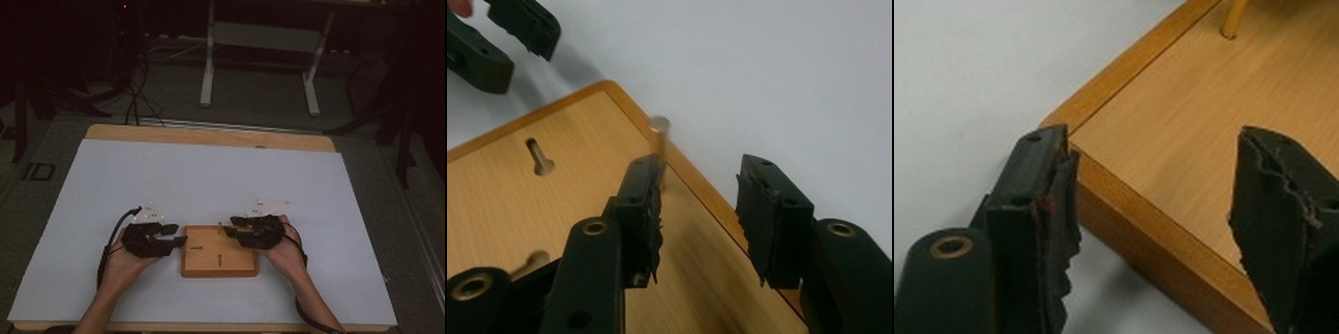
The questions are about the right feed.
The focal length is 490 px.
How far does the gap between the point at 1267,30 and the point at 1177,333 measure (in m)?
0.115

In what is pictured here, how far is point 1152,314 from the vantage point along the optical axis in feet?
0.449

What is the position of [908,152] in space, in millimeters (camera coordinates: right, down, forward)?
(-64, -5, 149)

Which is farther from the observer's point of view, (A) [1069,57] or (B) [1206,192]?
(A) [1069,57]

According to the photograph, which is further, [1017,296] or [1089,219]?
[1089,219]

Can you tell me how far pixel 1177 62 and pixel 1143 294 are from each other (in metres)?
0.077

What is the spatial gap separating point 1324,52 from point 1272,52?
22 millimetres

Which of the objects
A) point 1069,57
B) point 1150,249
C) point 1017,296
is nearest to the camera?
point 1017,296

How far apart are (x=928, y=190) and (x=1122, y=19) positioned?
0.106 metres

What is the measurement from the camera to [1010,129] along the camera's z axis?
0.161 metres

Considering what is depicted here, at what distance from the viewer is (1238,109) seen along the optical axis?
159 mm

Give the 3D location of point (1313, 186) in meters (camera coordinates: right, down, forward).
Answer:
(0.030, 0.003, 0.076)

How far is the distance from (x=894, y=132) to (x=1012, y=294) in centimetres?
9.9

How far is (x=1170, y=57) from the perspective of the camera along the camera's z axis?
16.5 centimetres

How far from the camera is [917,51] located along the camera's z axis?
0.171m

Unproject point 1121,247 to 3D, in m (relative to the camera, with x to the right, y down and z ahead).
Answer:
(0.001, 0.023, 0.140)

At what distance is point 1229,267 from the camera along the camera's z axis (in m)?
0.128

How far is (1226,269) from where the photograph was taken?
127 millimetres

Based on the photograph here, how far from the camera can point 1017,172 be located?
0.080m

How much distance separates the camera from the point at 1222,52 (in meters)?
0.172

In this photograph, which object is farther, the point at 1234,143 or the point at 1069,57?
the point at 1069,57

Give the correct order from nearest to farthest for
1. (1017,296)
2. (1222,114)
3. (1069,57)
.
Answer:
(1017,296) < (1222,114) < (1069,57)
